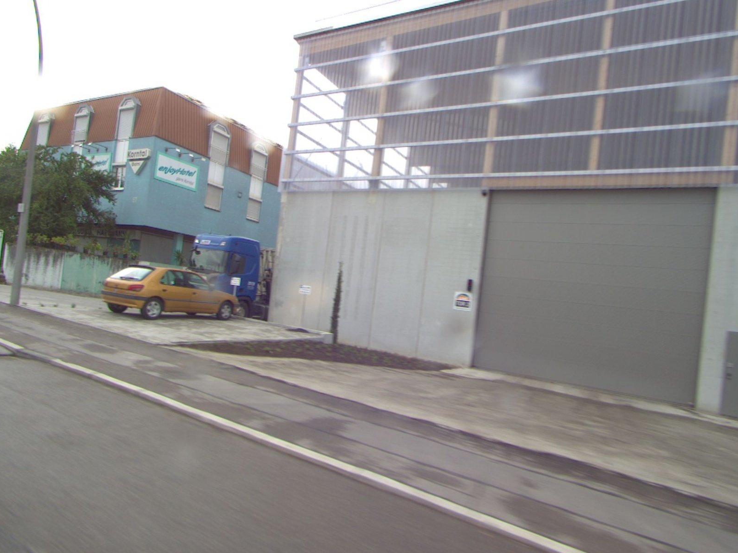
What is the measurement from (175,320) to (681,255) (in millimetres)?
14567

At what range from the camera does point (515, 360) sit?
50.0 ft

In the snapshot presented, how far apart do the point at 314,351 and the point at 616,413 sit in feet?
24.8

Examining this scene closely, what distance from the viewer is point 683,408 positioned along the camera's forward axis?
12944 mm

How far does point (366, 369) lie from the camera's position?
11307mm

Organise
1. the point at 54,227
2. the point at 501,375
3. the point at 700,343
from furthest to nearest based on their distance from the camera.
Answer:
1. the point at 54,227
2. the point at 501,375
3. the point at 700,343

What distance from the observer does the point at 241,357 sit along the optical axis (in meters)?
9.33

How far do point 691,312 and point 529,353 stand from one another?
178 inches

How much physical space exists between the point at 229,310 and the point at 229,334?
119 inches

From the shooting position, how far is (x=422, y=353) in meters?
16.4

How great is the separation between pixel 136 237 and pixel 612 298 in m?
25.9

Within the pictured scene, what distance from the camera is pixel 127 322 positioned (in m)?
10.8

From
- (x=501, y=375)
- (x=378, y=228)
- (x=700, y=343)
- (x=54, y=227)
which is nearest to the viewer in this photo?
(x=700, y=343)

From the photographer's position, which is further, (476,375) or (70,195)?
(70,195)

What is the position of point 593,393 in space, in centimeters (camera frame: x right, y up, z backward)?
(673, -338, -1379)

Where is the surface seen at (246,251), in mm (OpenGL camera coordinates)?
(-5200, 1009, -19149)

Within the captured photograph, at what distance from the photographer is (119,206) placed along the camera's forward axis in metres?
26.1

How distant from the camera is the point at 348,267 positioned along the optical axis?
18.2 meters

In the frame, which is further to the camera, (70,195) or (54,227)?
(70,195)

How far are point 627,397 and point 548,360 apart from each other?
234cm

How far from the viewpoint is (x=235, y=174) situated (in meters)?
30.4

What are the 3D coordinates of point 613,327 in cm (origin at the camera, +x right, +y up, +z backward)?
(739, -150, -1403)

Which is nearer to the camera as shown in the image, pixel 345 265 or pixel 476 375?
pixel 476 375
